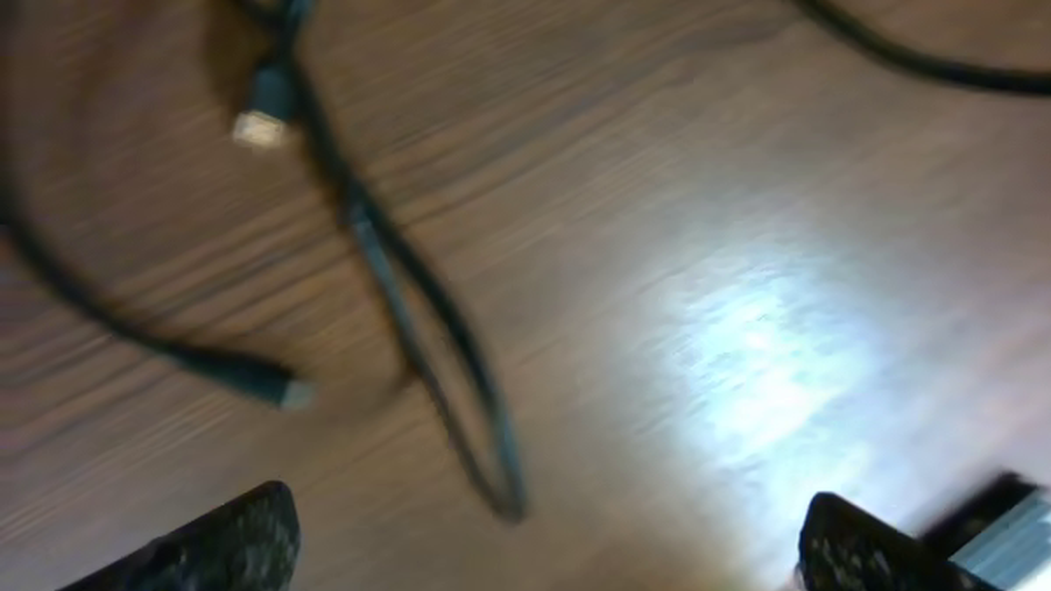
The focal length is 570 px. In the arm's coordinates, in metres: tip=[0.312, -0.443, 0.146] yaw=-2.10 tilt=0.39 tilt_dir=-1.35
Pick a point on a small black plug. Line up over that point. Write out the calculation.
Small black plug: at (267, 116)
Spot straight below the gripper: (453, 331)
Error right in the picture ~ -0.065 m
Error up in the picture ~ 0.083 m
Picture right, in the arm's axes = (cos(yaw), sin(yaw)) = (cos(-2.10), sin(-2.10)) = (-0.505, -0.863)
Picture up, in the arm's axes = (-sin(yaw), cos(yaw)) = (0.863, -0.505)
Move = error right * picture right + error up * picture up = -0.065 * (-0.505, -0.863) + 0.083 * (0.863, -0.505) = (0.104, 0.014) m
New position = tip + move = (0.312, -0.443) + (0.104, 0.014) = (0.416, -0.429) m
Length of the move = sqrt(0.104**2 + 0.014**2) = 0.105 m
Lined up before moving (within 0.02 m)? 0.105 >= 0.02, so no
